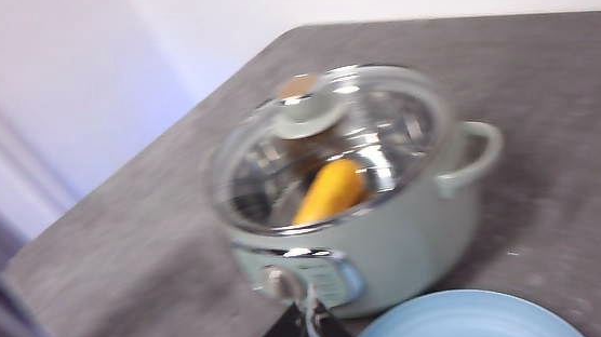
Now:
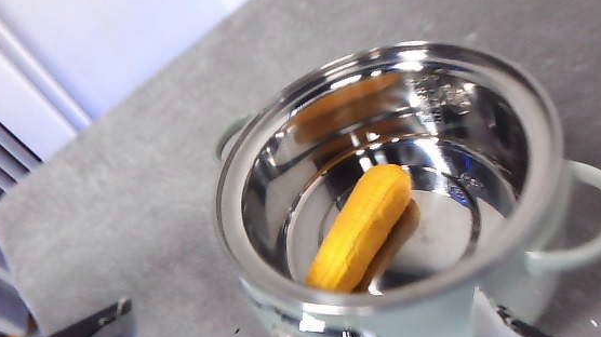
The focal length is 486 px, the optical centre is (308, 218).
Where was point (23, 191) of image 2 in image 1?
[33, 249]
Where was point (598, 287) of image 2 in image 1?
[512, 229]
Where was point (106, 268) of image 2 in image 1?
[114, 292]
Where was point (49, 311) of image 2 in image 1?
[66, 333]
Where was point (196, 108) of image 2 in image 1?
[184, 165]
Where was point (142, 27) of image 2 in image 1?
[127, 126]
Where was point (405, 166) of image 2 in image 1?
[359, 170]
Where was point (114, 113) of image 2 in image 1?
[112, 180]
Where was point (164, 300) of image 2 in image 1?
[169, 305]
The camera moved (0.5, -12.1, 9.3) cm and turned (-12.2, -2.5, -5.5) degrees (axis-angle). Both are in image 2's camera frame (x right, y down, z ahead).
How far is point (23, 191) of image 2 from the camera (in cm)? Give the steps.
Match in image 1: (33, 249)
Lens distortion: small
Without the rotation = (33, 249) rotated by (12.2, 2.5, 5.5) degrees = (60, 120)
Parallax in y = 120 - 191 = -71 px
Pixels from centre = 120 - 218 = -98 px
Depth = (focal length · move down - pixels from centre · move ahead) / parallax = (486 · (-12.1) - (-98) · 9.3) / (-71) = (-5880.6 - (-911.4)) / (-71) = -4969.2 / (-71) = 70.0 cm
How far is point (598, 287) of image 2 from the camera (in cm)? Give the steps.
Match in image 1: (512, 229)
Lens distortion: small
Without the rotation = (512, 229) rotated by (12.2, 2.5, 5.5) degrees = (543, 145)
Parallax in y = 145 - 287 = -142 px
Pixels from centre = 145 - 218 = -73 px
Depth = (focal length · move down - pixels from centre · move ahead) / parallax = (486 · (-12.1) - (-73) · 9.3) / (-142) = (-5880.6 - (-678.9)) / (-142) = -5201.7 / (-142) = 36.6 cm
